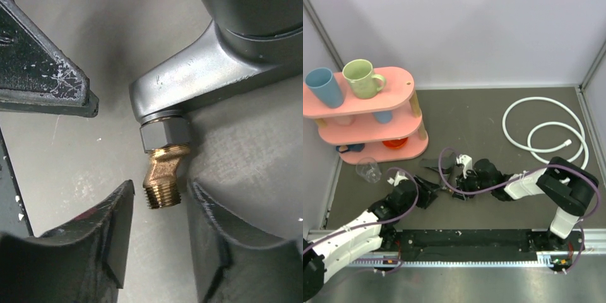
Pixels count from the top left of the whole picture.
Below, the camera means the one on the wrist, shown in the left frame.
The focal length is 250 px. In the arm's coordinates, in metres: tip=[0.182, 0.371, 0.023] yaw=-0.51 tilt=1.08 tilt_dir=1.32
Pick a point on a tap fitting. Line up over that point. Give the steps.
Tap fitting: at (217, 70)
Going straight down, the gripper lands at: (160, 186)
Offset right in the image ≈ 0.041 m
Offset up in the image ≈ 0.055 m
Image right, in the arm's axes = (cos(yaw), sin(yaw)) = (cos(-0.51), sin(-0.51)) = (0.873, -0.488)
Image up, in the arm's axes = (-sin(yaw), cos(yaw)) = (0.488, 0.873)
Move = offset right × image right + offset up × image up = 0.041 × (0.873, -0.488) + 0.055 × (0.488, 0.873) = (0.063, 0.028) m
Target = tip + move = (0.182, 0.371) + (0.063, 0.028) = (0.245, 0.399) m
Distance to move = √(0.063² + 0.028²) = 0.069 m
Already lined up (within 0.02 m)? 0.069 ≥ 0.02, so no
